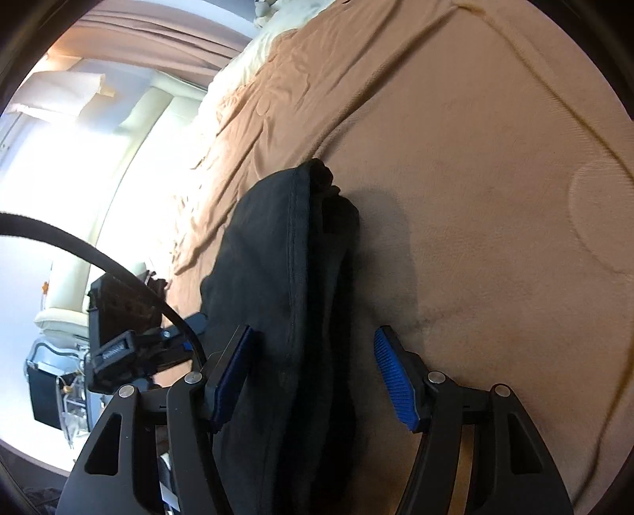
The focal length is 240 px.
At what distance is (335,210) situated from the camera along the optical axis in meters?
0.14

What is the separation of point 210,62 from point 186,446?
1646 millimetres

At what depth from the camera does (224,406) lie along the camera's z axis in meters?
0.07

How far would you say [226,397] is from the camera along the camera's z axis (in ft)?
0.22

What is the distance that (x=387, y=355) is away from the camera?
90 millimetres

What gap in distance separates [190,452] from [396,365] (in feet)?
0.23

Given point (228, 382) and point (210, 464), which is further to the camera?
point (228, 382)

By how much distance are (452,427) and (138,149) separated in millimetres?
1615

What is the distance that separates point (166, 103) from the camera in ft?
3.75

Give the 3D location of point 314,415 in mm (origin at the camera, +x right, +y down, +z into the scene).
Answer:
(0, 63, 91)

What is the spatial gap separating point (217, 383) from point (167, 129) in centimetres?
161.7

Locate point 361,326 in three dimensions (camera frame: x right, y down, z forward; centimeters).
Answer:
(2.3, 3.1, 12.2)

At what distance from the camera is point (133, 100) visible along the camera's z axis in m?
1.00

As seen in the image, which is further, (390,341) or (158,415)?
(390,341)

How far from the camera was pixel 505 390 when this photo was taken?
2.12 inches

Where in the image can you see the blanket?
[475,166]

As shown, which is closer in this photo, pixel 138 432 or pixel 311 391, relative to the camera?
pixel 138 432

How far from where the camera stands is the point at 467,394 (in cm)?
6.0
